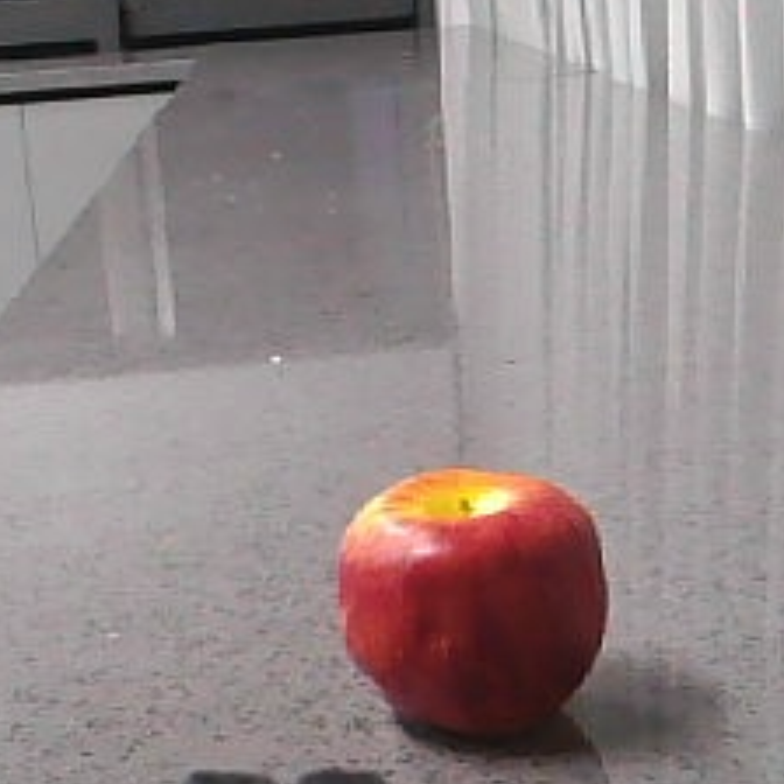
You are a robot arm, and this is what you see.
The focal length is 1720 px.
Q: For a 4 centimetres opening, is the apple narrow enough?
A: Nope
